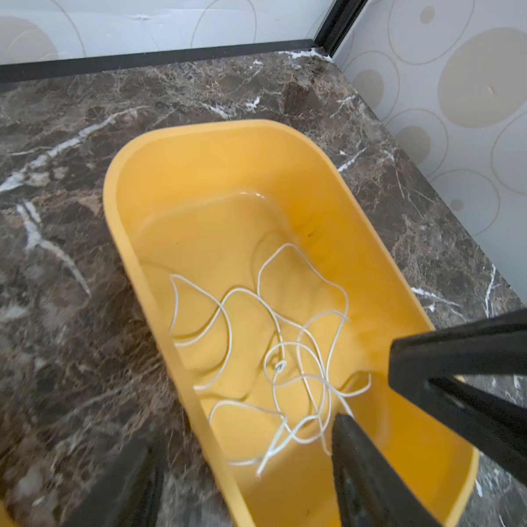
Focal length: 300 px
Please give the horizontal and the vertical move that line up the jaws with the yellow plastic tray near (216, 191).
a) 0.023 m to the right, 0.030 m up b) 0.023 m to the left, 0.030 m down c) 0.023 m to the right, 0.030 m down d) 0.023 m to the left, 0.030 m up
d) 0.023 m to the left, 0.030 m up
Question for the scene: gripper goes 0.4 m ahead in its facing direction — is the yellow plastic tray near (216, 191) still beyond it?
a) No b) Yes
a) No
